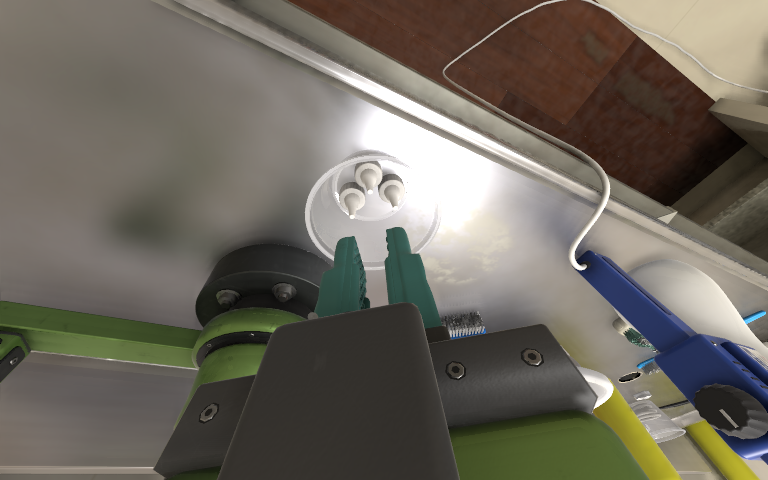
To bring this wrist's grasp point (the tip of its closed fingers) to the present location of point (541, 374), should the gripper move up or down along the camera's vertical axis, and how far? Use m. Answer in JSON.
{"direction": "down", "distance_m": 0.022}

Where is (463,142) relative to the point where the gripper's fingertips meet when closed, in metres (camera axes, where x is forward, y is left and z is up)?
(0.098, -0.080, 0.100)

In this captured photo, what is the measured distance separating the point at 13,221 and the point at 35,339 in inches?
4.82

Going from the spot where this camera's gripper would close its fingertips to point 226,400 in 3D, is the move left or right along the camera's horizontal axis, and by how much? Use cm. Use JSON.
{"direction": "left", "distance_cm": 3.5}

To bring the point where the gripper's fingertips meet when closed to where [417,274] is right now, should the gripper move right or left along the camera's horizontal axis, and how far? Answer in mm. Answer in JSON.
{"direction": "right", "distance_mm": 19}

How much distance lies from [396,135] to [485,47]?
2.915 ft

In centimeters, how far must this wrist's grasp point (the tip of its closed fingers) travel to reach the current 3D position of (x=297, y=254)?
18.0

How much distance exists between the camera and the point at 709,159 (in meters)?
1.220

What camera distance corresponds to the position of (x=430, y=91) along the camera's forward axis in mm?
246

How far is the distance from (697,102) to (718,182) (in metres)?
0.533

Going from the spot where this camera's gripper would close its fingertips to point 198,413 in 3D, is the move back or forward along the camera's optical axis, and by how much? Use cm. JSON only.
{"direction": "back", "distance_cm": 9.1}

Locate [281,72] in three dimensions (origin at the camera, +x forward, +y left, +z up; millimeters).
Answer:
(212, 80, 131)

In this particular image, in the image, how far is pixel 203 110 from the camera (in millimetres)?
224

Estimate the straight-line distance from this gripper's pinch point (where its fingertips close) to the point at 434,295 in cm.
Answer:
26.3

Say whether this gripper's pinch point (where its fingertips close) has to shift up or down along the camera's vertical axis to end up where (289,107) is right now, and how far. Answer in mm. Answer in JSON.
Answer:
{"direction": "up", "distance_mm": 119}

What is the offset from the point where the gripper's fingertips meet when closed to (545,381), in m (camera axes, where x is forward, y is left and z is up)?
(-0.100, -0.039, -0.023)

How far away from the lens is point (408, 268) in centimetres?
11.5

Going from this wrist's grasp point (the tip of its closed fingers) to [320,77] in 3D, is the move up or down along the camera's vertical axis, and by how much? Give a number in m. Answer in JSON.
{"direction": "up", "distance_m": 0.136}

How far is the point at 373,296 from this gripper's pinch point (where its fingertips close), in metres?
0.241

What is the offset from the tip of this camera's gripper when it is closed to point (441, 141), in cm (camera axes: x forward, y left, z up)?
(9.9, -6.0, 10.1)
